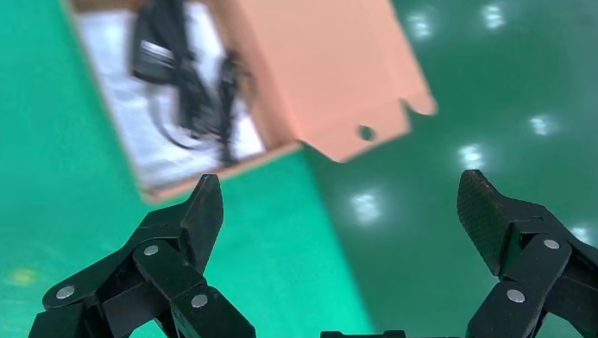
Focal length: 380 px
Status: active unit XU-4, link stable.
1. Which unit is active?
The active unit is XU-4.
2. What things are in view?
A cardboard box holding black cables, a green surface, a shiny dark green floor, and black gripper fingers are in view.
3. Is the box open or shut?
Open
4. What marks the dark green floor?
It has bright white spots of reflected light on it.
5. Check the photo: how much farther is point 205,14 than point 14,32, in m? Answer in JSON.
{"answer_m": 0.099}
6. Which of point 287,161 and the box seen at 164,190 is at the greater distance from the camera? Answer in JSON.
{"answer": "point 287,161"}
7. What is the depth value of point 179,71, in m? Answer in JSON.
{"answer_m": 0.449}
